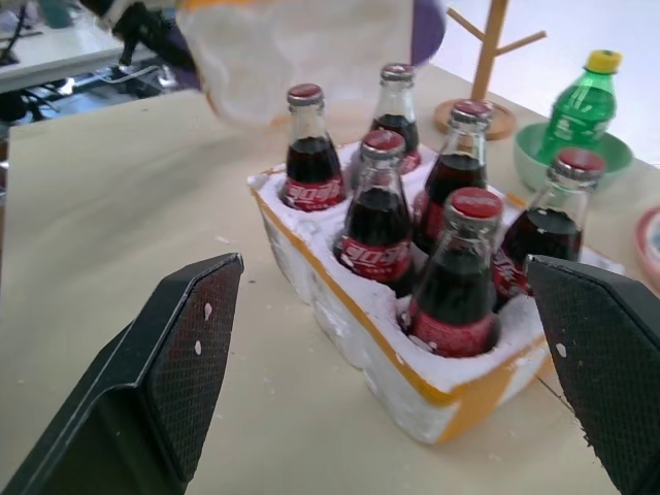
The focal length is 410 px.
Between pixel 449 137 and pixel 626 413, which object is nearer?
pixel 626 413

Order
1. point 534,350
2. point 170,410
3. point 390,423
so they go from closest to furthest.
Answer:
point 170,410, point 534,350, point 390,423

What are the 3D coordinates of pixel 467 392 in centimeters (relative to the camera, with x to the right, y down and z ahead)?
(7.7, 7.9, 22.0)

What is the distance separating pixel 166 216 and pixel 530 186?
0.459 m

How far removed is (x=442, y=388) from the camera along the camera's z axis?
216 mm

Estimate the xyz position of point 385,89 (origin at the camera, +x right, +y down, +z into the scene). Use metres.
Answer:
(0.050, -0.133, 0.343)

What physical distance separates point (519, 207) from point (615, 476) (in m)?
0.286

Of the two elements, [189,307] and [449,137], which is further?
[449,137]

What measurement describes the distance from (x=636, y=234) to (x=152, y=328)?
51.2cm

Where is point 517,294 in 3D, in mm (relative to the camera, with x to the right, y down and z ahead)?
(127, 32, 268)

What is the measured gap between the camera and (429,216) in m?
0.320

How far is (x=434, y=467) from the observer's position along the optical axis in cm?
27.5

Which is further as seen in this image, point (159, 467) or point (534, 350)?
point (534, 350)

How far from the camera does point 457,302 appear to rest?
0.733ft

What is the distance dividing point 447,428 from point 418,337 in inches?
2.46

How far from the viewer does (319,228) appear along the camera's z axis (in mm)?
318

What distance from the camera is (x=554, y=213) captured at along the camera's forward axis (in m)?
0.246

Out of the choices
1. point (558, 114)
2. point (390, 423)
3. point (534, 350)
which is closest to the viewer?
point (534, 350)

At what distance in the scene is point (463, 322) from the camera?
22.8cm

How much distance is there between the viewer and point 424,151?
1.277ft

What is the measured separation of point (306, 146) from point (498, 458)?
266 millimetres

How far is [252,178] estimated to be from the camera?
0.366 meters
